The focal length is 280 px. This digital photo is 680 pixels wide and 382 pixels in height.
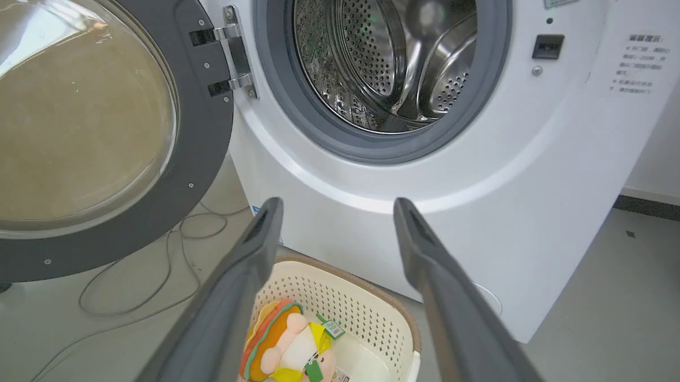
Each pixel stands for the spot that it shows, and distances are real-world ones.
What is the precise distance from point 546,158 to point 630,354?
0.447 m

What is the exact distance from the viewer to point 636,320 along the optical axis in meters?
0.492

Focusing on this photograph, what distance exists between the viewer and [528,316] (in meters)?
0.419

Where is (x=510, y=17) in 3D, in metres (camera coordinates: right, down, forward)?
(0.161, -0.164, 0.258)

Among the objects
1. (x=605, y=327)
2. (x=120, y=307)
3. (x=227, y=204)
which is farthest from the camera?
(x=227, y=204)

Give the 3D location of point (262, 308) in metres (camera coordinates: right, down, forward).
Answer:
(-0.137, 0.208, 0.486)

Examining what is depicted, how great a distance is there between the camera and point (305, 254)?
2.140 feet

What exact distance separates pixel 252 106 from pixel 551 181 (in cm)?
45.1

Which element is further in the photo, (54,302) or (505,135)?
(54,302)

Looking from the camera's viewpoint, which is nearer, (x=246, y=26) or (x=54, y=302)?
(x=246, y=26)

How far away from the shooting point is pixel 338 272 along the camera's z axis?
0.461 metres

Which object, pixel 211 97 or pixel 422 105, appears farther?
pixel 422 105

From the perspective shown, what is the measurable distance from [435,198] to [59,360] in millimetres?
809

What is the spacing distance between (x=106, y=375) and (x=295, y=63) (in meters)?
0.685

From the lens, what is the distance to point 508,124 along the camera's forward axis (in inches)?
12.02

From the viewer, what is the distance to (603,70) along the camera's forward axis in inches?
8.98

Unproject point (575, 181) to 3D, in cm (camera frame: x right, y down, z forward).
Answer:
(24.3, -1.0, 28.6)

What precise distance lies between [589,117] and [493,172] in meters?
0.109

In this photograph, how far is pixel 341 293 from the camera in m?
0.480

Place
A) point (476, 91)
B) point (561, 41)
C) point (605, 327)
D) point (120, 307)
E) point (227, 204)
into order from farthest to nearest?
1. point (227, 204)
2. point (120, 307)
3. point (605, 327)
4. point (476, 91)
5. point (561, 41)

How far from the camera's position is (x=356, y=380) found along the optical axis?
45.9 centimetres

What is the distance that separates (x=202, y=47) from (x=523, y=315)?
2.035 feet

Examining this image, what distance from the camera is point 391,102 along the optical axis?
746mm
